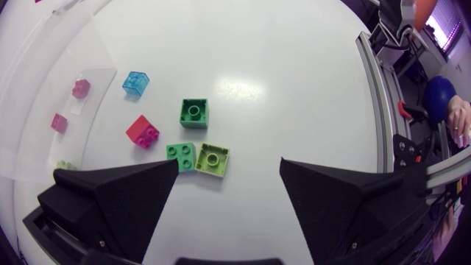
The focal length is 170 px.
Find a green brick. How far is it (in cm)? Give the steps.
Position in the image: (213, 155)
Endpoints: (208, 173), (216, 146)
Span in the image = √((216 − 208)² + (173 − 146)²) = 28 px
Real span ≈ 3.1 cm
Distance from the camera = focal length × real span ÷ span in the image = 170 × 3.1 ÷ 28 = 18.8 cm
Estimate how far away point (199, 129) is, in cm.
21.1
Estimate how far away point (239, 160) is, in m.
0.20
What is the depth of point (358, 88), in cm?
24.2
